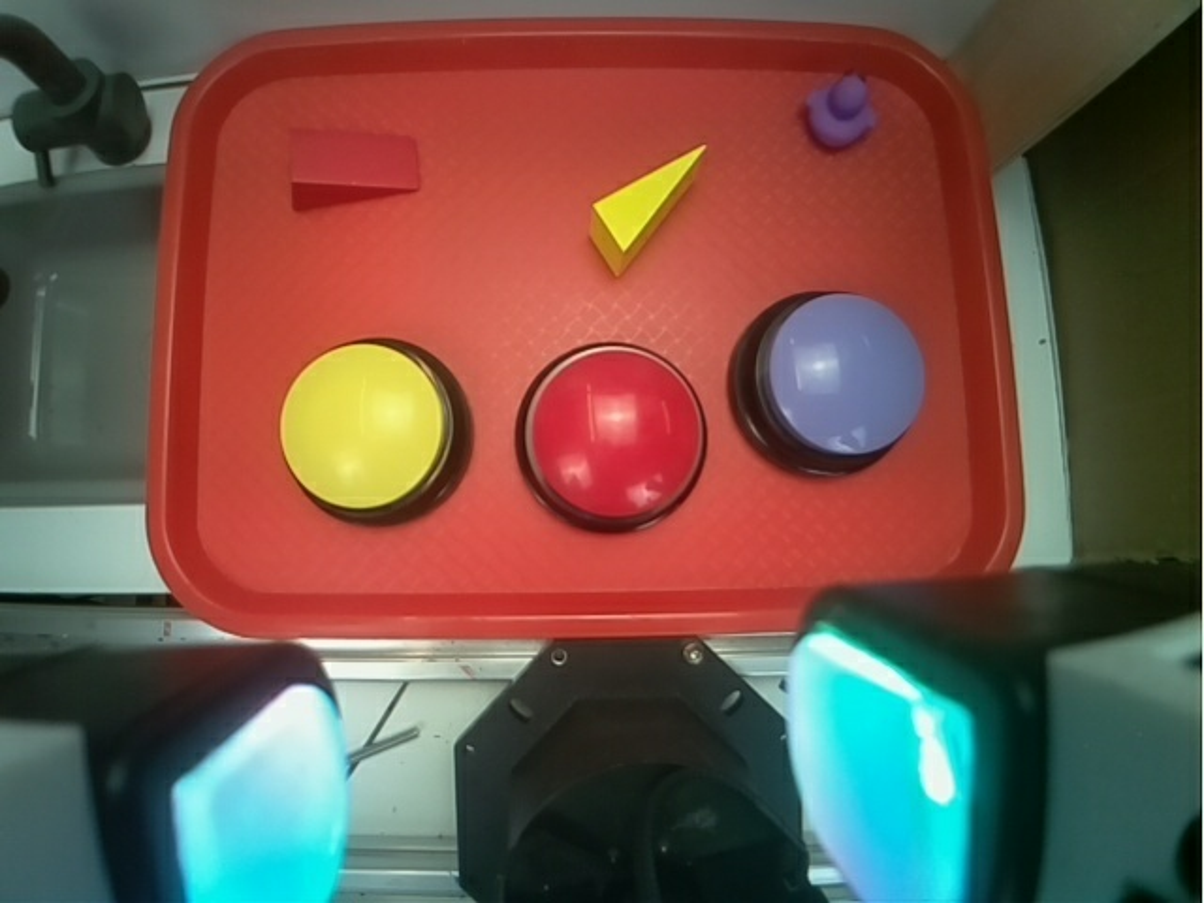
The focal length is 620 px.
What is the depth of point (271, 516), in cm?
29.0
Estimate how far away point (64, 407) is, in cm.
29.9
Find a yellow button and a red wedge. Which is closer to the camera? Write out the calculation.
Yellow button: at (367, 424), depth ~ 25.9 cm
Red wedge: at (356, 166), depth ~ 29.7 cm
Compare the depths: 25.9 < 29.7
Answer: yellow button
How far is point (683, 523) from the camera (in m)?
0.291
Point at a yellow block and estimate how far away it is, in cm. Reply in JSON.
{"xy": [644, 209], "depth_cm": 27.1}
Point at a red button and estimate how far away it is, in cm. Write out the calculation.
Pixel: (614, 435)
Edges: (612, 345), (612, 531)
Size in pixels = 531 - 345 = 186 px
True size ~ 8.1 cm
Distance from the camera = focal length * true size / size in pixels = 620 * 8.1 / 186 = 27.0 cm
